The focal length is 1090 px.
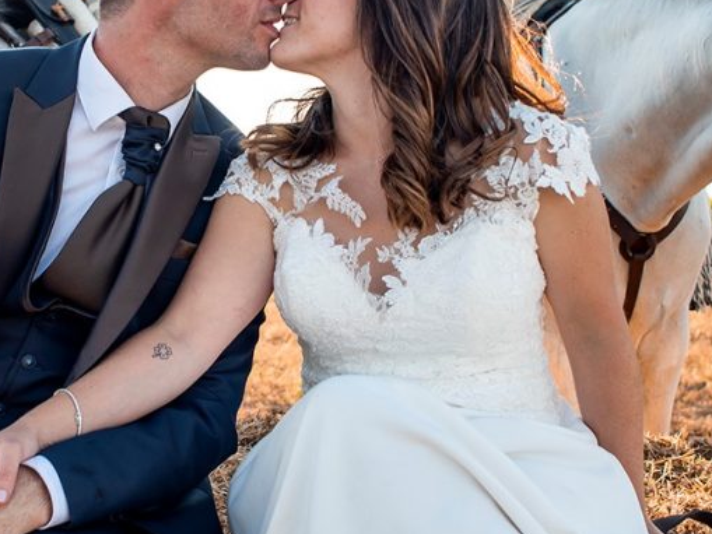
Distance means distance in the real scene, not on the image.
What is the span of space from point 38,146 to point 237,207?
1.91 ft

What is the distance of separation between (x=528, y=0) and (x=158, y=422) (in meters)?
3.18

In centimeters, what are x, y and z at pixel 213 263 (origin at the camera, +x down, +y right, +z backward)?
(-1, -40, -301)

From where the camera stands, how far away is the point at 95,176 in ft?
10.0

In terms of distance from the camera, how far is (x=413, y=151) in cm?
296

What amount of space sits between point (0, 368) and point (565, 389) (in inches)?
93.5

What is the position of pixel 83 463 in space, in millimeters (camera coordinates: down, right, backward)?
(462, -640, -2496)

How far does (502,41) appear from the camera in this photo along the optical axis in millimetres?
3116

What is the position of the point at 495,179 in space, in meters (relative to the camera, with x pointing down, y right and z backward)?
(-0.23, 0.37, -2.97)

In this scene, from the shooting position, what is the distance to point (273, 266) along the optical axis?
3095 millimetres

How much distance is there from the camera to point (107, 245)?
2.88m

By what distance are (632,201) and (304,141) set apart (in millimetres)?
1678

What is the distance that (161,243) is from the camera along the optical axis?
9.61 feet

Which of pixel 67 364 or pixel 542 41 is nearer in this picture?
pixel 67 364

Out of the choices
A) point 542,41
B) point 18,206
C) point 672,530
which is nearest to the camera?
point 18,206

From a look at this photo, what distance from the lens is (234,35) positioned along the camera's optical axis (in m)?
3.19

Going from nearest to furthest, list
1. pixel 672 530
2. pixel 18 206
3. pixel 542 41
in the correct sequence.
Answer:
pixel 18 206, pixel 672 530, pixel 542 41

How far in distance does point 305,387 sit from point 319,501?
945 mm

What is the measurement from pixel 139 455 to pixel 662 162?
247cm

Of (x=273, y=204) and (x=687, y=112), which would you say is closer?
(x=273, y=204)

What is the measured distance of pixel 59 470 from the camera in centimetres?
246

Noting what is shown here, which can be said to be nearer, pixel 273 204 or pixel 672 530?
pixel 273 204

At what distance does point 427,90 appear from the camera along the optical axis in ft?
9.77
